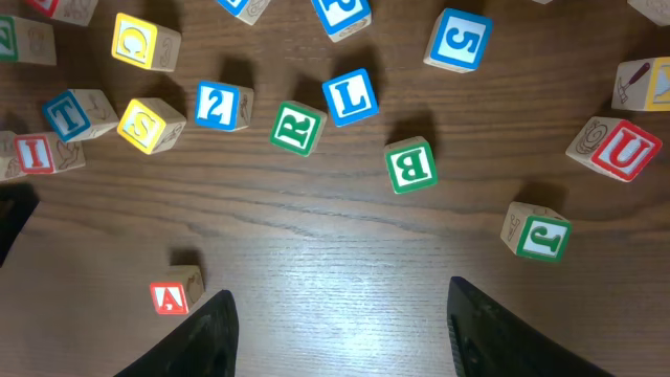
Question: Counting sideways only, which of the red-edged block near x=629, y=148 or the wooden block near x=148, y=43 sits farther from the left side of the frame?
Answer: the red-edged block

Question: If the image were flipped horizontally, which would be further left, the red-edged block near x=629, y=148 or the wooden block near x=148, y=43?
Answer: the red-edged block

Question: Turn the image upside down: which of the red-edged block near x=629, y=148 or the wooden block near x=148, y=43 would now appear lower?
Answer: the wooden block

